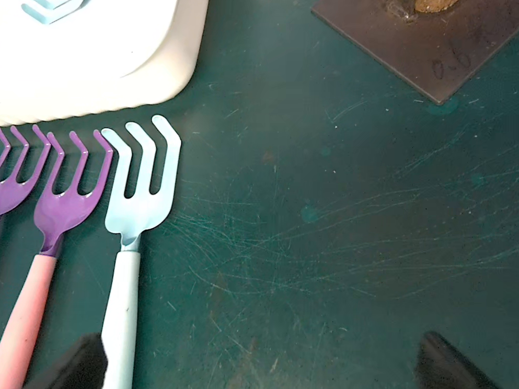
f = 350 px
I need to know whether the base plate at pixel (431, 48) is less than 12 cm from the hand's fingertips.
No.

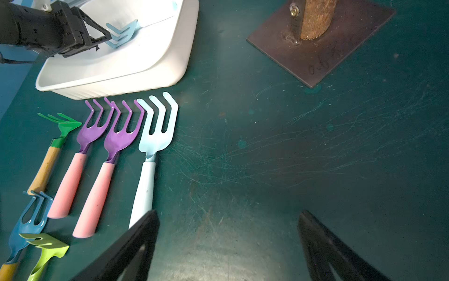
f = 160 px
I need to know whether the base plate at pixel (309, 60) is less than 14 cm from the hand's fingertips.
No.

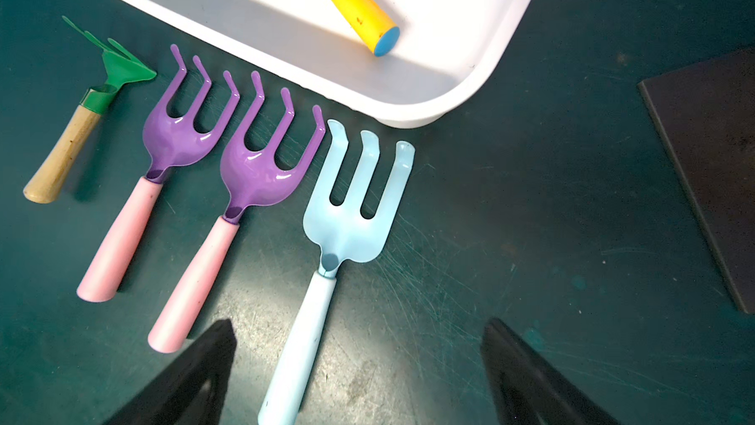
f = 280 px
I need to know whether the bare wooden handle at pixel (43, 190) is less than 10 cm from the hand's fingertips.
No.

